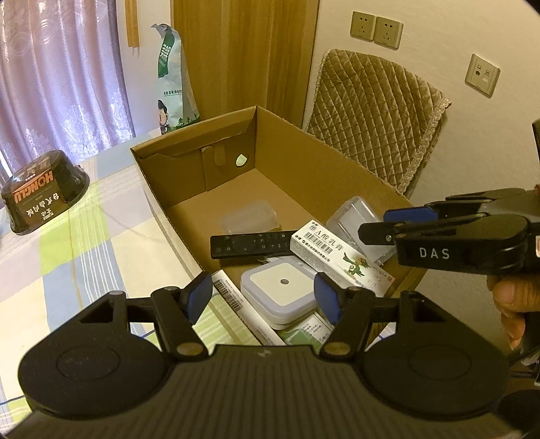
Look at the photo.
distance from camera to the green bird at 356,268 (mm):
254
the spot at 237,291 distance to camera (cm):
22.6
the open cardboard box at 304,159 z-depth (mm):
351
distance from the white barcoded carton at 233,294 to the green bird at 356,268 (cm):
13.2
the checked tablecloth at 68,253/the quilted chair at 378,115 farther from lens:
quilted chair
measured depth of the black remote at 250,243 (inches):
12.2
